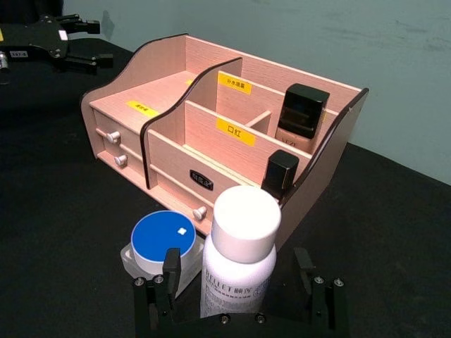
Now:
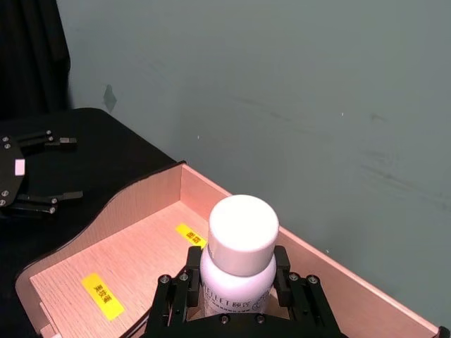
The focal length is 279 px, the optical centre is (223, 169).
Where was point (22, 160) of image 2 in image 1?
[64, 31]
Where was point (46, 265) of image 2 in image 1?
[98, 95]
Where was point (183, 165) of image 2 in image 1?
[186, 36]
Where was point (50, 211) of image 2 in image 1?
[92, 64]
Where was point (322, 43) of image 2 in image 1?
out of view
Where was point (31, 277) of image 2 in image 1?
[90, 102]
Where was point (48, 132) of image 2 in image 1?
[76, 15]
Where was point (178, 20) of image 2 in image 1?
out of view
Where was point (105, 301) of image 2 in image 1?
[144, 110]
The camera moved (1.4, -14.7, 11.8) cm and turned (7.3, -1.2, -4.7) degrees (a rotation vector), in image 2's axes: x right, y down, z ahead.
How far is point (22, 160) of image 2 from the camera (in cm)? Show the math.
Match in image 1: (64, 31)
Lens distortion: small
With the camera's turn undone = (64, 31) rotated by (-7.3, 1.2, 4.7) degrees = (90, 63)
Disparity in y = 63 - 160 = -97 px
Pixels from centre = 63 - 169 = -106 px
Depth = (focal length * move down - pixels from centre * move ahead) / disparity = (279 * (-14.7) - (-106) * 11.8) / (-97) = (-4101.3 - (-1250.8)) / (-97) = -2850.5 / (-97) = 29.4 cm
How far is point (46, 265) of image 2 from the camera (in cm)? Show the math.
Match in image 1: (98, 95)
Lens distortion: small
With the camera's turn undone = (98, 95) rotated by (-7.3, 1.2, 4.7) degrees = (113, 123)
Disparity in y = 123 - 265 = -142 px
Pixels from centre = 123 - 169 = -46 px
Depth = (focal length * move down - pixels from centre * move ahead) / disparity = (279 * (-14.7) - (-46) * 11.8) / (-142) = (-4101.3 - (-542.8)) / (-142) = -3558.5 / (-142) = 25.1 cm
